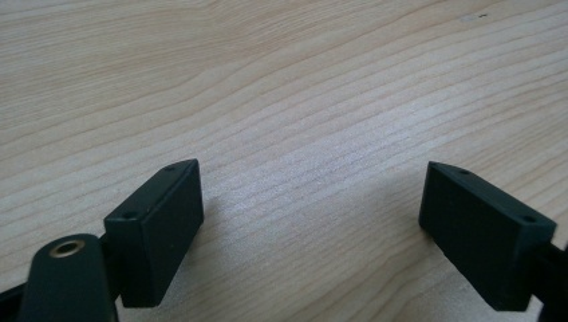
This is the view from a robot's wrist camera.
Can you tell how far pixel <545, 125> is from the camera (centimetres)? Roughly 12.4 cm from the viewpoint.
Of pixel <437, 223> and pixel <315, 91>, is the latter farther from the camera? Reply YES or NO. YES
What depth does the camera see pixel <334, 184> at (centimetres)? The camera is 11.1 cm from pixel <334, 184>.
Does pixel <94, 184> appear closer to the camera than pixel <460, 222> in this picture? Reply YES or NO. NO
Camera-to-pixel <217, 149> range (centimetres)? Roughly 11.8 cm.
In three-dimensional space, how far apart are pixel <315, 91> and pixel <437, 223> (centimetres)? ~7.5 cm
